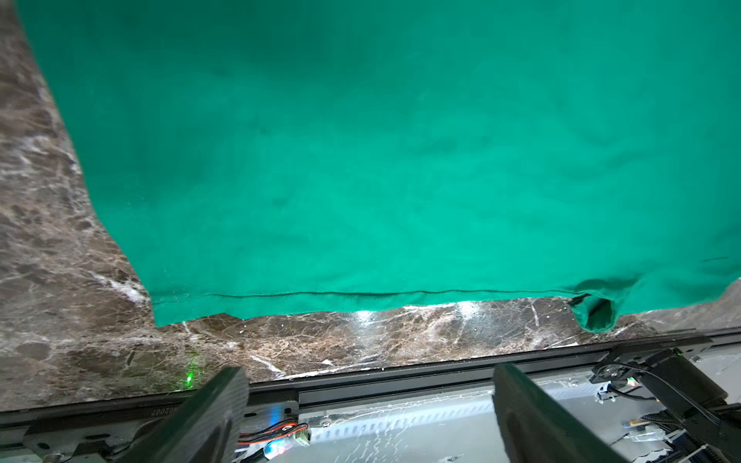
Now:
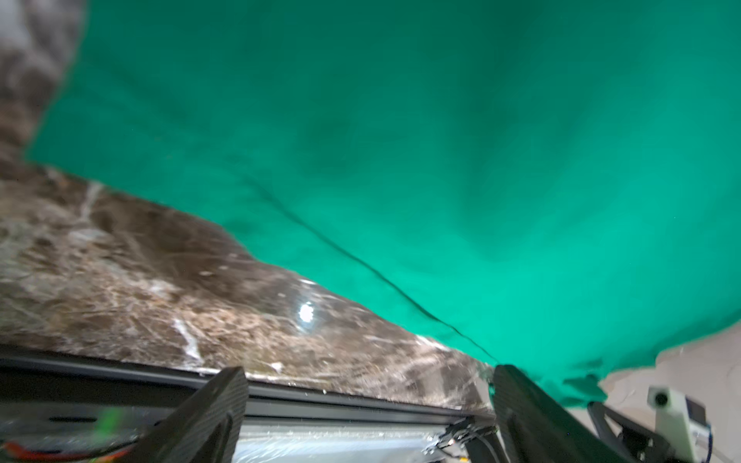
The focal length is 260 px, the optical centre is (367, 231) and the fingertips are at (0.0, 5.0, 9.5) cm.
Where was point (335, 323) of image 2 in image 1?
[330, 325]
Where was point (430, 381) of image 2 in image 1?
[478, 332]
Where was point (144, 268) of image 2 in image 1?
[220, 340]
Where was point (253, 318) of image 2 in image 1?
[283, 342]
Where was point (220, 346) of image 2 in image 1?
[283, 361]
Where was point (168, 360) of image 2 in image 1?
[268, 377]
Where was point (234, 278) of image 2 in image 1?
[254, 328]
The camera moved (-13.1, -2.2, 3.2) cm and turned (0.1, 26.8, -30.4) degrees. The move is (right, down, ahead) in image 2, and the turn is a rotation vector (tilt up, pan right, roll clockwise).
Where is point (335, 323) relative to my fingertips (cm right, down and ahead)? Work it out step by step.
In image 1: (330, 325)
Lens distortion: small
With the camera's turn undone = (330, 325) rotated by (-0.1, -26.8, 30.4) degrees = (132, 272)
Parallax in x = 132 − 335 = -203 px
Pixels from centre = 132 − 367 = -235 px
Depth = (focal length × move right − pixels from centre × move ahead) ÷ parallax = (260 × (-13.1) − (-235) × 3.2) ÷ (-203) = (-3406 − (-752)) ÷ (-203) = -2654 ÷ (-203) = 13.1 cm
Right of the camera ≈ -1.6 cm
Down from the camera ≈ 4.3 cm
From the fingertips = (right, down, depth) − fingertips = (-1.6, 4.3, 13.1) − (0.0, 5.0, 9.5) = (-1.6, -0.7, 3.6) cm
Between the fingers? no
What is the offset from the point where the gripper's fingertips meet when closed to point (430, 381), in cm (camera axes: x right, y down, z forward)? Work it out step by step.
In image 1: (478, 332)
Lens distortion: small
With the camera's turn undone = (478, 332) rotated by (-0.1, -26.8, 30.4) degrees = (293, 339)
Parallax in x = 293 − 430 = -137 px
Pixels from centre = 293 − 367 = -74 px
Depth = (focal length × move right − pixels from centre × move ahead) ÷ parallax = (260 × (-13.1) − (-74) × 3.2) ÷ (-137) = (-3406 − (-236.8)) ÷ (-137) = -3169.2 ÷ (-137) = 23.1 cm
Right of the camera ≈ 5.6 cm
Down from the camera ≈ 12.4 cm
From the fingertips = (right, down, depth) − fingertips = (5.6, 12.4, 23.1) − (0.0, 5.0, 9.5) = (5.6, 7.4, 13.6) cm
Between the fingers? no
